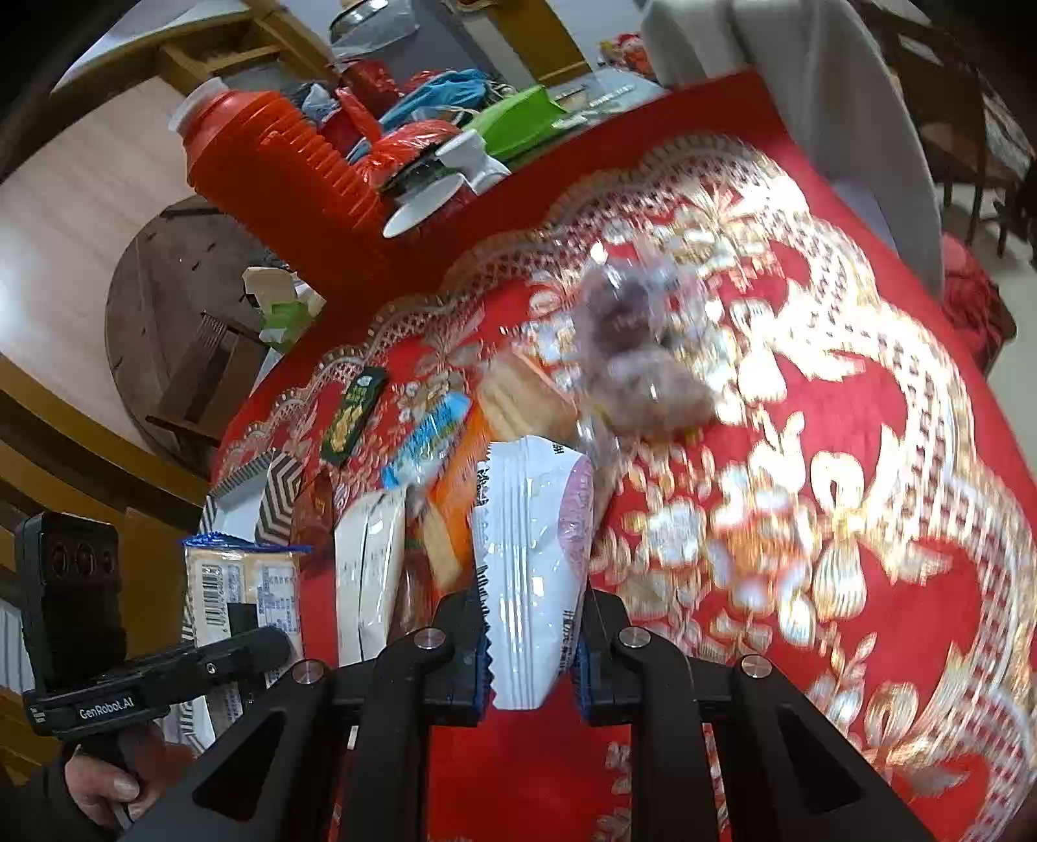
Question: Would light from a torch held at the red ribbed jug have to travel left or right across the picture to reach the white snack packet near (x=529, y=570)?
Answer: right

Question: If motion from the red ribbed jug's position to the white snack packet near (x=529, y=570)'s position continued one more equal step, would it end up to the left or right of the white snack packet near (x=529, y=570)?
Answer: right

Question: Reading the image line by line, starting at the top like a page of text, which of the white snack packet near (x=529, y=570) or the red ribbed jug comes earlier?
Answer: the red ribbed jug

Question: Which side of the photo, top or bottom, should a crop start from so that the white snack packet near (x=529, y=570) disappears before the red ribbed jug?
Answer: bottom

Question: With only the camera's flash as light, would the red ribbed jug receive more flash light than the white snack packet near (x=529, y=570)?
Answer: no

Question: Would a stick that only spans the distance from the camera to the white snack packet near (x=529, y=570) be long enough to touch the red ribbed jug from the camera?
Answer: no

